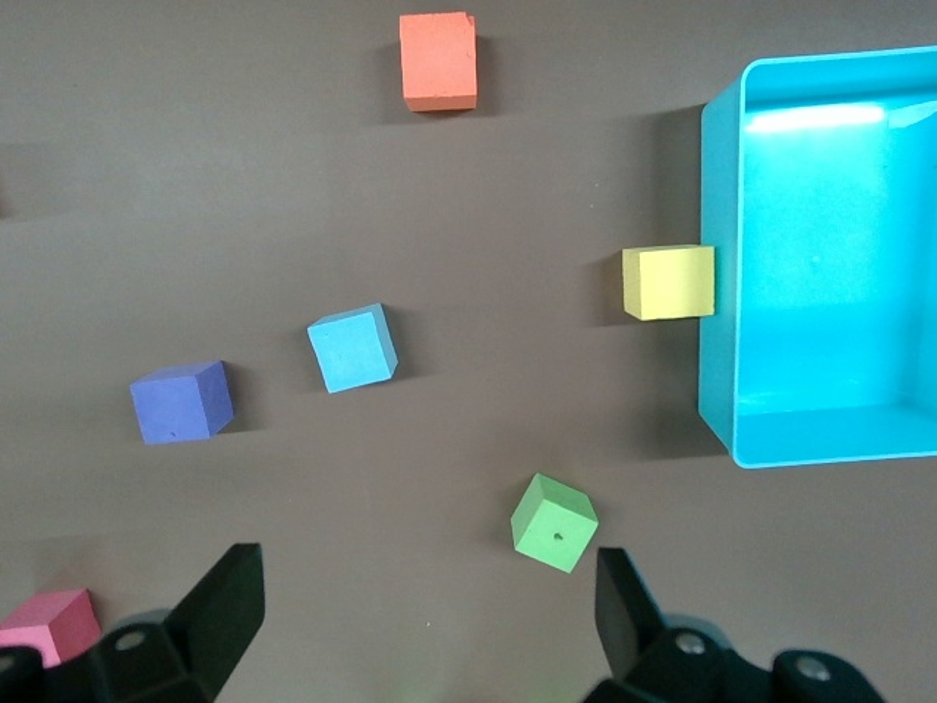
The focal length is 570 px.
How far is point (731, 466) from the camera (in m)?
0.586
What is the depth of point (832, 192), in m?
0.524
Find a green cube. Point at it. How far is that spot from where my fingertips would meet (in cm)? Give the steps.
Where the fingertips would meet: pixel (434, 560), depth: about 16.4 cm
Green cube: pixel (554, 523), depth: about 53.4 cm
Forward = object depth - fingertip depth = 53.4 - 16.4 = 37.0 cm
Right of the fingertips: about 8.8 cm
Down from the fingertips: about 10.1 cm
Distance = sqrt(forward^2 + right^2 + down^2) = sqrt(37.0^2 + 8.8^2 + 10.1^2) = 39.4 cm
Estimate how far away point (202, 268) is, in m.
0.540
